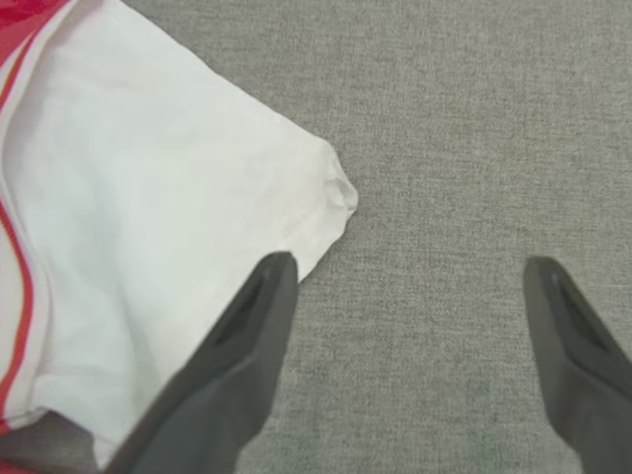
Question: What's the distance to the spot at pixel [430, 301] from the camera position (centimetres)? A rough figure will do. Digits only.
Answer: 18

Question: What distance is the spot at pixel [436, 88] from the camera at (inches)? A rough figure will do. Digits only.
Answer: 8

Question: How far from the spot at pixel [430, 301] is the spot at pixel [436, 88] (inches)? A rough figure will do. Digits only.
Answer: 3

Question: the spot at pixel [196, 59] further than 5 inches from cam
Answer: Yes.

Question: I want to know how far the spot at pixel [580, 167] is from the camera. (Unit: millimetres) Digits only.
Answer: 188

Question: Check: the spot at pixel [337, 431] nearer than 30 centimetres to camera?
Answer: Yes.

